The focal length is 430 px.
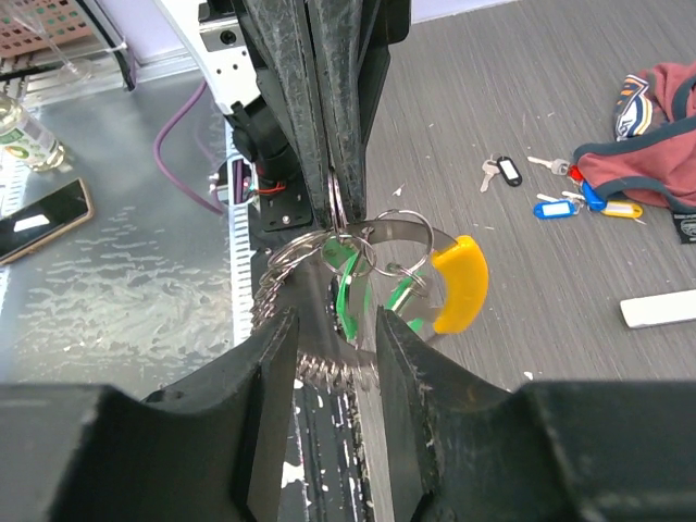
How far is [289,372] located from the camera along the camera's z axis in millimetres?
111

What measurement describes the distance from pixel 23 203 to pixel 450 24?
74.4cm

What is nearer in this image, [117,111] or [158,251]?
[158,251]

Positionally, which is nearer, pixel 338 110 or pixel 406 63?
pixel 338 110

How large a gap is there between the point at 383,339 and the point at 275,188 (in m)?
0.500

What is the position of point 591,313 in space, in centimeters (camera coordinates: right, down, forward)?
(28.2, 5.4, 47.9)

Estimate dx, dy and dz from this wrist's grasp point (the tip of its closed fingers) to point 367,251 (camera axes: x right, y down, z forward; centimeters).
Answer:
(1.0, -2.2, -1.4)

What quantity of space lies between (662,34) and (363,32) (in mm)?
738

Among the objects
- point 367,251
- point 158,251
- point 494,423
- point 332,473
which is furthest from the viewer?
point 158,251

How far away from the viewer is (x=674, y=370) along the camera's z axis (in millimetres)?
444

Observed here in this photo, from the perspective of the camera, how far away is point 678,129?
0.486 m

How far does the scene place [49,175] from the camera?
681 mm

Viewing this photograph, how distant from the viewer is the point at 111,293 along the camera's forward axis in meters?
0.576

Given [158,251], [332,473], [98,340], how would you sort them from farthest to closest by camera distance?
[158,251], [98,340], [332,473]

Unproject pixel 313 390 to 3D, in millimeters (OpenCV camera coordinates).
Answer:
(-32, 143, 487)

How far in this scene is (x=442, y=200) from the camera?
56.5 cm

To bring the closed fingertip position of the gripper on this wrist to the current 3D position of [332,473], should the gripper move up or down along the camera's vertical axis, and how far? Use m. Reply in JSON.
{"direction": "down", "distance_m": 0.202}

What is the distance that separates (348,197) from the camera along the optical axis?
0.399 feet

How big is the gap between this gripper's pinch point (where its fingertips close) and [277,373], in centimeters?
6.0

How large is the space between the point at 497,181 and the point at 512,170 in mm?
25

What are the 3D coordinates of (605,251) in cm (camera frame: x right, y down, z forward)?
(31.4, -1.7, 50.5)

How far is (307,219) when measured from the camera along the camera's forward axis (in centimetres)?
57.0

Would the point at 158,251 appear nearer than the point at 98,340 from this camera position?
No

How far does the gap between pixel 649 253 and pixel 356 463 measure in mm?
415

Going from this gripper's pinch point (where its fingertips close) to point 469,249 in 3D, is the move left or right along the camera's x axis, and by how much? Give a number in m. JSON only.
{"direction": "right", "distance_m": 0.047}

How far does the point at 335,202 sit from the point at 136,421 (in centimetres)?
9.2

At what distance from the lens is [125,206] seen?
0.634m
